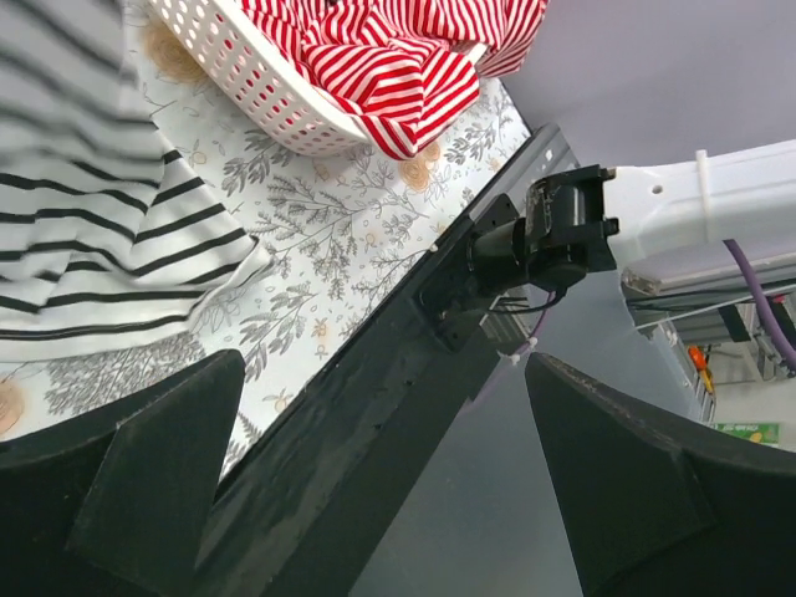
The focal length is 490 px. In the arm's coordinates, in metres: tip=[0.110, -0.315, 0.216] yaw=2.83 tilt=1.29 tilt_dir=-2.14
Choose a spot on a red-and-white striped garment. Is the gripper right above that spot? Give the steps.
Red-and-white striped garment: pixel (382, 56)
Going straight down, the gripper lands at: (172, 410)
Error right in the picture ≈ 0.067 m
Error up in the picture ≈ 0.228 m
Picture right, in the arm's axes = (cos(yaw), sin(yaw)) = (cos(2.83), sin(2.83)) = (-0.952, 0.307)
Picture up, in the arm's axes = (-sin(yaw), cos(yaw)) = (-0.307, -0.952)
Move = error right * picture right + error up * picture up = 0.067 * (-0.952, 0.307) + 0.228 * (-0.307, -0.952) = (-0.134, -0.196) m
Target = tip + move = (0.110, -0.315) + (-0.134, -0.196) = (-0.024, -0.511) m
Length of the move = sqrt((-0.134)^2 + (-0.196)^2) = 0.237 m
Lined up (within 0.02 m)? 0.237 >= 0.02, so no
